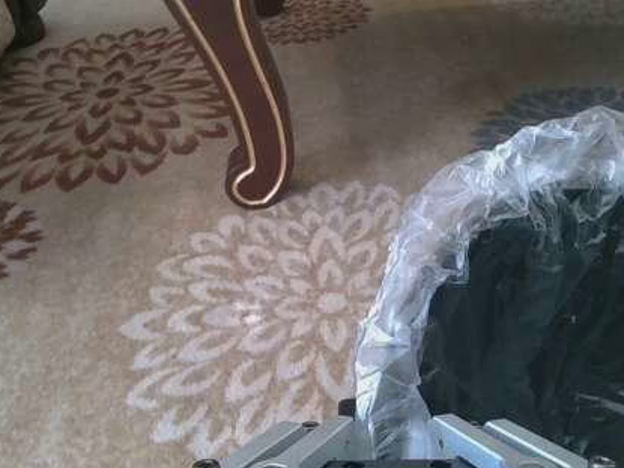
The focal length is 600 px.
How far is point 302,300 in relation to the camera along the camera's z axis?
66.8cm

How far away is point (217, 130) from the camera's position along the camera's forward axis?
3.211 ft

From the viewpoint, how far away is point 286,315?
0.652 metres

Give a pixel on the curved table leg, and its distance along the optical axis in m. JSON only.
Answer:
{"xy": [239, 54], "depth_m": 0.680}

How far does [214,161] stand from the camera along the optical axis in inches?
35.62

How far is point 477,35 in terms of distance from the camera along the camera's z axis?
117.3cm

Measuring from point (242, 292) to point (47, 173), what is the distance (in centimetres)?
42.5

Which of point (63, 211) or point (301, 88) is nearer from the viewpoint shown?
point (63, 211)

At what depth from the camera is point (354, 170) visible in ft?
2.801

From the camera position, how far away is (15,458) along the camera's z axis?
550 millimetres

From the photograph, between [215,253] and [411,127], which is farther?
[411,127]

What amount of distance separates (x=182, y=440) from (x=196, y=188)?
40.3 centimetres

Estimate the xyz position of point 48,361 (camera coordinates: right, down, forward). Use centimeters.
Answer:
(-27.6, 13.5, 63.5)

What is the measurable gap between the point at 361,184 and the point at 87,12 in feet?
3.151

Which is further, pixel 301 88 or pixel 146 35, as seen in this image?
pixel 146 35

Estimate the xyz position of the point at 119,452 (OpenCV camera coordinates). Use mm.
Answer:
(-176, 200, 542)

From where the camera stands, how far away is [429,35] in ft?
3.912

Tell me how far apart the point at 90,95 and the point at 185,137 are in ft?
0.866
